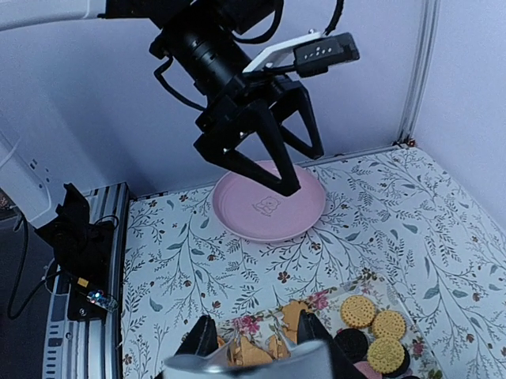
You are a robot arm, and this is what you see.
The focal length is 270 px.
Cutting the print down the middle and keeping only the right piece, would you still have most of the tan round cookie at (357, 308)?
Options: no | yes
yes
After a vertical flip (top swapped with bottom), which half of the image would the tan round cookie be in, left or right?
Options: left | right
right
